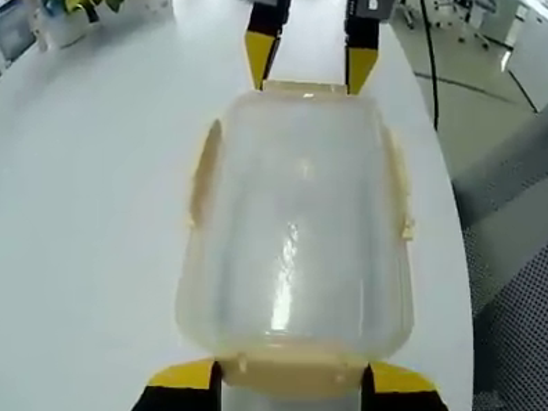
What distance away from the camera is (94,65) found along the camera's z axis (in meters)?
0.428

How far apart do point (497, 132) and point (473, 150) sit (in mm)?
359

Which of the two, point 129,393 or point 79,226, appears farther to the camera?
point 79,226

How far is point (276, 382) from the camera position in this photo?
102mm

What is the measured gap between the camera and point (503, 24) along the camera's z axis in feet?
7.210

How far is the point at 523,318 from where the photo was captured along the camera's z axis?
153 mm

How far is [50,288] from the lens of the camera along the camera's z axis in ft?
0.664

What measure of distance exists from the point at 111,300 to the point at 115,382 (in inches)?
2.53

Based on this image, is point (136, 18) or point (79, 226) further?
point (136, 18)

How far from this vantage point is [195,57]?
0.385 meters

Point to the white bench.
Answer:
(36, 233)

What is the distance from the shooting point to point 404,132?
280mm

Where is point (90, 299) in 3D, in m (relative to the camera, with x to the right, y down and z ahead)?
(-0.152, 0.073, 0.197)

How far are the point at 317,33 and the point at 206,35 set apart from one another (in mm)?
184

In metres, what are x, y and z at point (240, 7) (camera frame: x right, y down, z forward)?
(-0.077, -0.413, 0.508)

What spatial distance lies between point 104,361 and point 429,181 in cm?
31.4

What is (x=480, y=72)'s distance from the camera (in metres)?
1.874

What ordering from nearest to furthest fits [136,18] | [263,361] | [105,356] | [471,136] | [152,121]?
1. [263,361]
2. [105,356]
3. [152,121]
4. [136,18]
5. [471,136]
